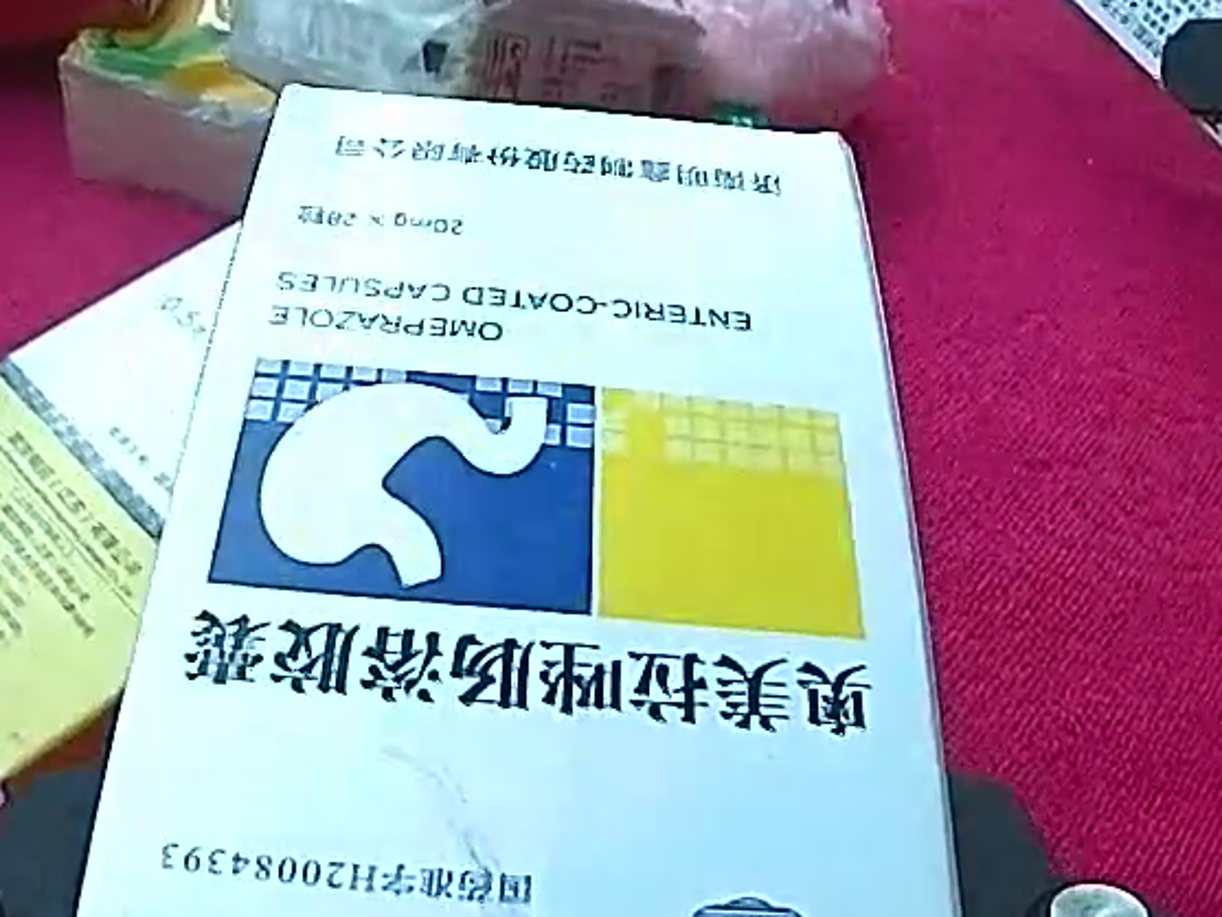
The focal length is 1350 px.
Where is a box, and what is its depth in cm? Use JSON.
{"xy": [527, 804], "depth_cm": 6.8}
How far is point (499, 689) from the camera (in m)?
0.073
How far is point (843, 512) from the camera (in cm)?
8.3
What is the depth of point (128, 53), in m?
0.233
